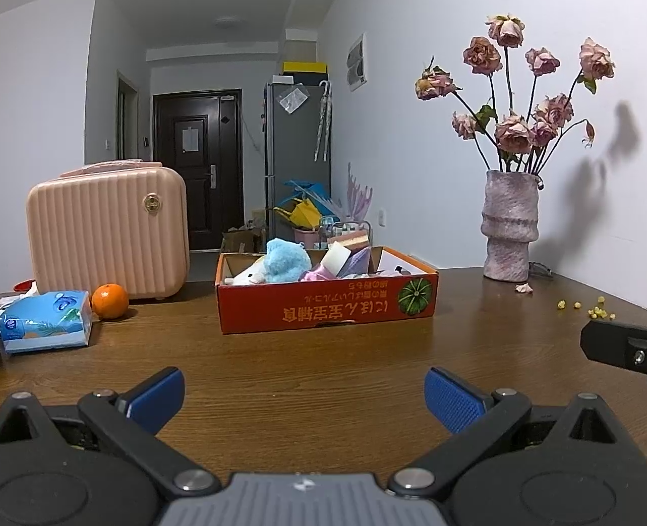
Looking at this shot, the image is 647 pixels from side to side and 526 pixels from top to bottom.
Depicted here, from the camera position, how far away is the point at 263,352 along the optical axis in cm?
45.0

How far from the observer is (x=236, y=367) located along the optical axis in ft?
1.35

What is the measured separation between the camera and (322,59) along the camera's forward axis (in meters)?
3.20

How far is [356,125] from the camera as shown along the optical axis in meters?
2.46

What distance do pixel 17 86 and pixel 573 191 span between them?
346.7 centimetres

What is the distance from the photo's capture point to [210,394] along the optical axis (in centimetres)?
35.5

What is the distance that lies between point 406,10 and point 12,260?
127.71 inches

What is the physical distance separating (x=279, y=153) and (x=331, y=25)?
125.5 cm

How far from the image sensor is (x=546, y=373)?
0.38 meters

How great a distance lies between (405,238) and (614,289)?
1216 millimetres

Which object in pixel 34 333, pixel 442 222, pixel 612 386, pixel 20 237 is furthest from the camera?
pixel 20 237

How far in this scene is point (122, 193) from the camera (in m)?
0.56

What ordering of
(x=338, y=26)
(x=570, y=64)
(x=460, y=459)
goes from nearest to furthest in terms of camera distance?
(x=460, y=459) < (x=570, y=64) < (x=338, y=26)

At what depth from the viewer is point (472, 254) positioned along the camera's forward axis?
1274 millimetres

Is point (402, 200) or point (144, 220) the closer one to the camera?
point (144, 220)

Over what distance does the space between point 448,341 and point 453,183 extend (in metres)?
1.03

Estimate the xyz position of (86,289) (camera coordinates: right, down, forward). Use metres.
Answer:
(-0.420, 0.043, 0.576)

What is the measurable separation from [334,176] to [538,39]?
237.6 cm

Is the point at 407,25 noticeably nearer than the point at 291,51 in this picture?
Yes

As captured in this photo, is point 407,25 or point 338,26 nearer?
point 407,25

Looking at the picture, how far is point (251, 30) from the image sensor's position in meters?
3.66

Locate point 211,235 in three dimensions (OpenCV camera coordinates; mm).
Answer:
(-1482, -367, 4839)

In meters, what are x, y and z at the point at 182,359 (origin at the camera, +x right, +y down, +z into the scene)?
(-0.170, 0.116, 0.425)
